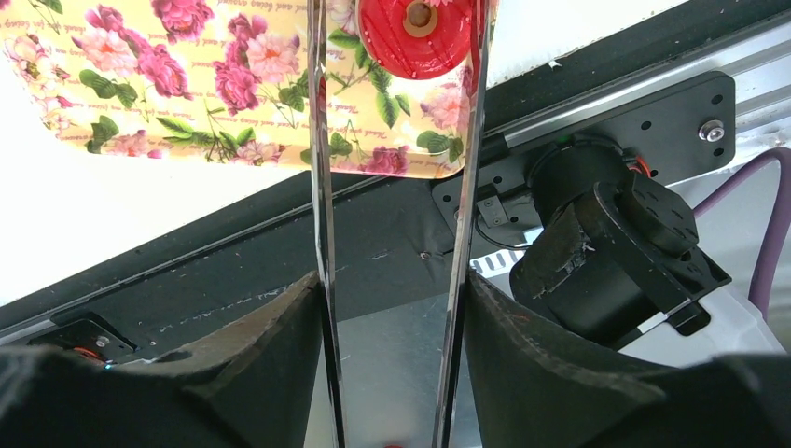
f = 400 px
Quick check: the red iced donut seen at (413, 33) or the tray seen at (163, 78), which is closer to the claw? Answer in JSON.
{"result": "red iced donut"}
